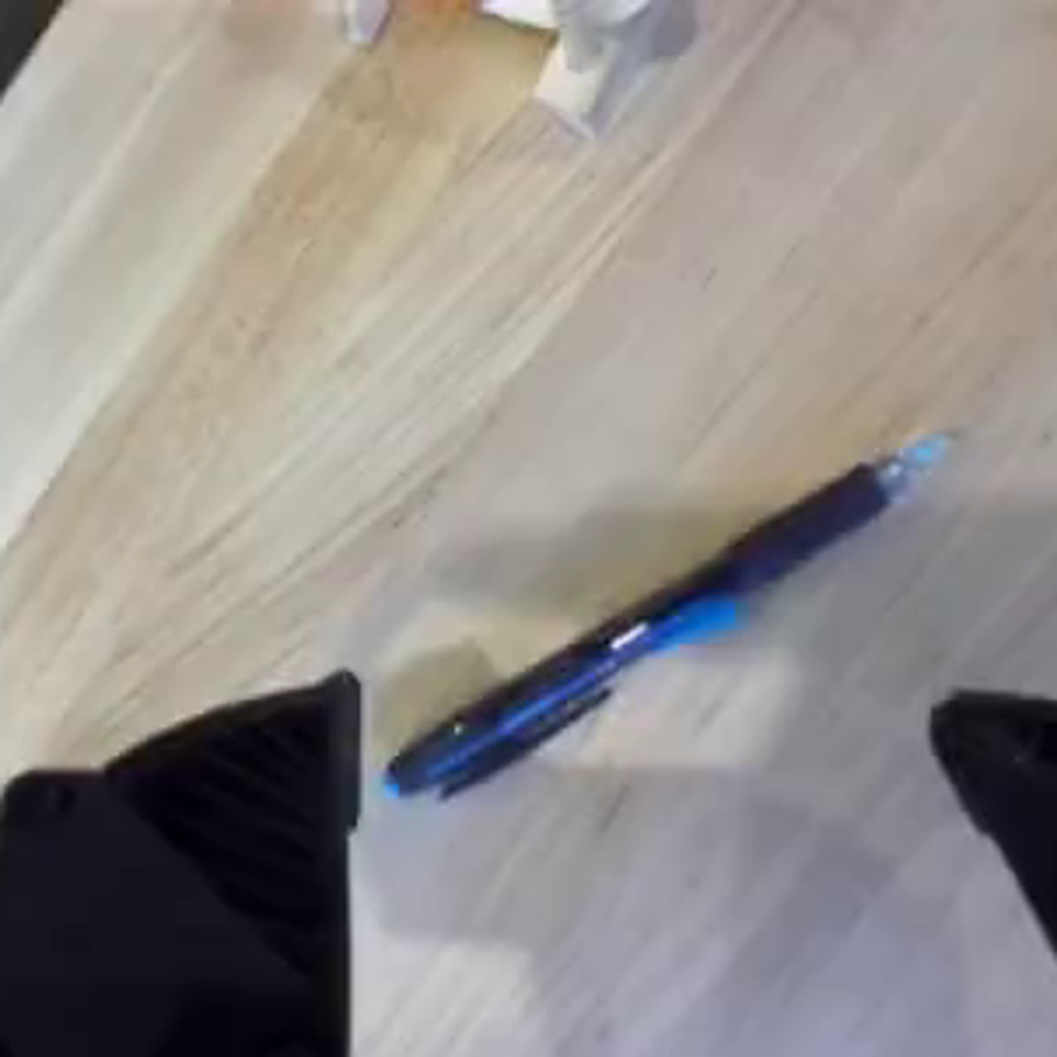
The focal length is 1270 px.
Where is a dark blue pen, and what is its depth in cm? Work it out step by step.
Pixel: (498, 729)
Endpoints: (396, 793), (946, 451)
Apparent size = sqrt((946 - 396)**2 + (793 - 451)**2) = 648 px
Actual size ~ 14.4 cm
Distance = focal length * actual size / apparent size = 1270 * 14.4 / 648 = 28.2 cm
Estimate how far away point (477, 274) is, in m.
0.316
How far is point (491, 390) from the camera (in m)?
0.312
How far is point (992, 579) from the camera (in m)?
0.272
